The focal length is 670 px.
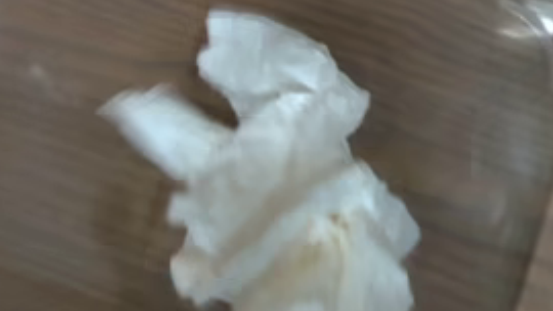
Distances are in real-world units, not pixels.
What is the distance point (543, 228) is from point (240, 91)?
0.118 m

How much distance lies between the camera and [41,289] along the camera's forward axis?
27.6 cm

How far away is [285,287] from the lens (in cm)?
19.7

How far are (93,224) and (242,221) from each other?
8.9 centimetres

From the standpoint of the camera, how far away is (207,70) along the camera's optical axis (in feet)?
0.785

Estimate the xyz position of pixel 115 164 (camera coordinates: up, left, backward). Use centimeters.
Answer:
(-0.4, 6.3, -27.0)

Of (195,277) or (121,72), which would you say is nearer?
(195,277)

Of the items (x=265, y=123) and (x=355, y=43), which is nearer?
(x=265, y=123)

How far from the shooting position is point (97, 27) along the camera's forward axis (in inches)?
10.76

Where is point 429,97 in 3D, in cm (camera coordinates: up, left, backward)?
(2.2, -5.6, -24.1)

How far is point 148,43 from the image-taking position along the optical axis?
268mm

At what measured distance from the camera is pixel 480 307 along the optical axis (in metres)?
0.235

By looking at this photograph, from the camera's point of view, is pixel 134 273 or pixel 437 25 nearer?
pixel 437 25

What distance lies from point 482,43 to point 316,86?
6.8cm

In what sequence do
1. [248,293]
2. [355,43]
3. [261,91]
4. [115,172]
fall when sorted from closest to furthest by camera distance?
[248,293]
[261,91]
[355,43]
[115,172]

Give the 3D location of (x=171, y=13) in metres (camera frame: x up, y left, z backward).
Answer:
(0.056, 0.041, -0.266)

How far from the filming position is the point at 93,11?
274 millimetres

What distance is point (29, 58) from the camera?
0.918 feet

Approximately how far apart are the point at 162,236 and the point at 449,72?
0.126 meters

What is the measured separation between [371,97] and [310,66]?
3.6 cm

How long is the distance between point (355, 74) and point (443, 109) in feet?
0.116

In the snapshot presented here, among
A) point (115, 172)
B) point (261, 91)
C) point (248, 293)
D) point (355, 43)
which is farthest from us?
point (115, 172)

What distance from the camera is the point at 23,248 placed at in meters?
0.278
